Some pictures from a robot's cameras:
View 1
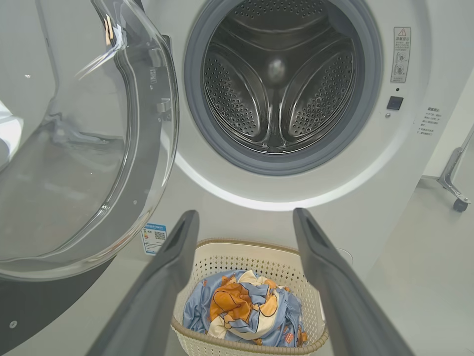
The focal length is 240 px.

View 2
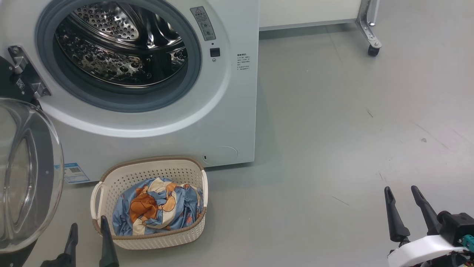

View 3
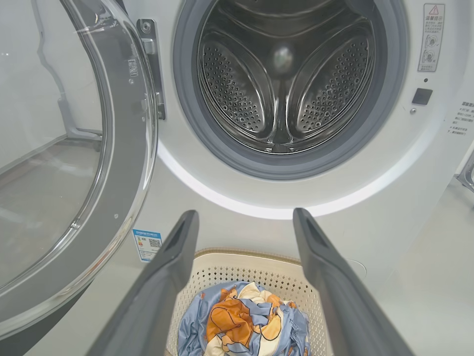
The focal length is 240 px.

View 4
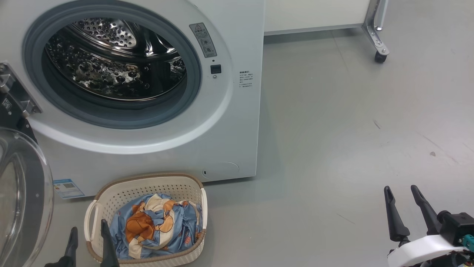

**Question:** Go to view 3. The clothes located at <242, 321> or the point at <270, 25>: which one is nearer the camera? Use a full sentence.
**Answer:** Measured from the camera, the closer of the clothes located at <242, 321> and the point at <270, 25> is the point at <270, 25>.

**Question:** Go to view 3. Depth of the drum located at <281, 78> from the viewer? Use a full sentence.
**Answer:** Looking through the camera, the drum located at <281, 78> is about 34.2 cm away.

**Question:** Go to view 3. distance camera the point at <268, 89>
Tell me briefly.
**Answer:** The scene depth at the point at <268, 89> is 35.1 cm.

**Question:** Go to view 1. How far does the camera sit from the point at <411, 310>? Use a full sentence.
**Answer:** The picture puts the point at <411, 310> at a depth of 52.7 cm.

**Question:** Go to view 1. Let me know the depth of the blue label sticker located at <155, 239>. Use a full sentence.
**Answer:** Looking through the camera, the blue label sticker located at <155, 239> is about 53.9 cm away.

